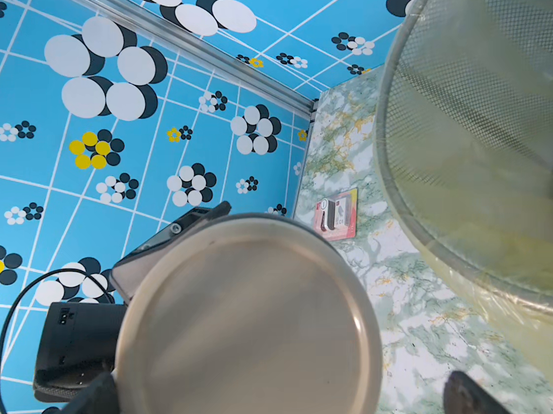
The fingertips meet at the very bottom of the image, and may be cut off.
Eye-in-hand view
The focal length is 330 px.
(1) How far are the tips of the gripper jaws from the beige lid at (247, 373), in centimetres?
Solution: 0.9
